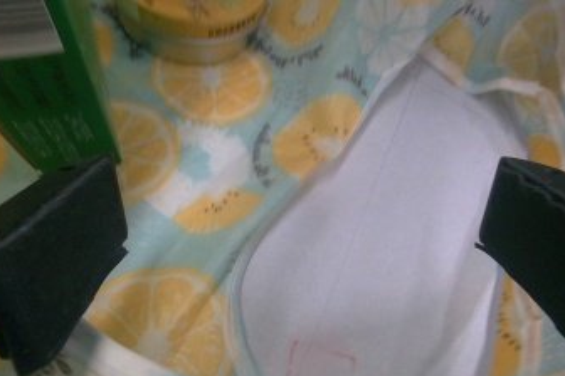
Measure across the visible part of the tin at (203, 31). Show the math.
Real span ≈ 5.5 cm
Endpoints: (128, 31), (253, 31)
Span in pixels = 253 − 128 = 125 px
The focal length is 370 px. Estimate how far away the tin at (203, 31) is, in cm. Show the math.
Distance = focal length × real span ÷ span in pixels = 370 × 5.5 ÷ 125 = 16.3 cm
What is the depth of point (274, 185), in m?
0.144
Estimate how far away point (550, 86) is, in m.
0.182
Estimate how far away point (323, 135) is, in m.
0.149
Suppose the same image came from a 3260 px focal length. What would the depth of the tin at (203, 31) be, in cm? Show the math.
Distance = focal length × real span ÷ span in pixels = 3260 × 5.5 ÷ 125 = 143.4 cm
